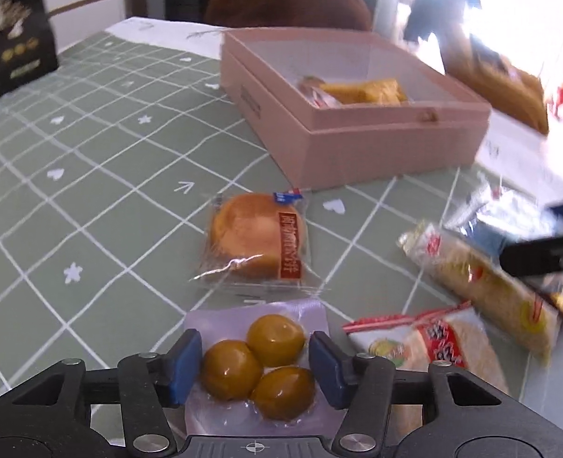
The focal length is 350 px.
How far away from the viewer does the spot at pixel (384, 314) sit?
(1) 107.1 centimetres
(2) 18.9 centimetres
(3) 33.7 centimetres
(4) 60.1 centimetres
2
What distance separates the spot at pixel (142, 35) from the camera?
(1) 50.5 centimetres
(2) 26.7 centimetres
1
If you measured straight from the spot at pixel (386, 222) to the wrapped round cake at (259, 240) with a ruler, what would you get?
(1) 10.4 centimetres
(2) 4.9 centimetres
1
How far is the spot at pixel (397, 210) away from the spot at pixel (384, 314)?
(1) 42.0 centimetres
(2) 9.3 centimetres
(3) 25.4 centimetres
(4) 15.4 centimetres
2
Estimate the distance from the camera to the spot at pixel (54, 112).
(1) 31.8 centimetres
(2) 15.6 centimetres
1
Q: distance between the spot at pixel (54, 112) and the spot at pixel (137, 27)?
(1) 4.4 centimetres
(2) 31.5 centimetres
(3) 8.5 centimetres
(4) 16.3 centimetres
2
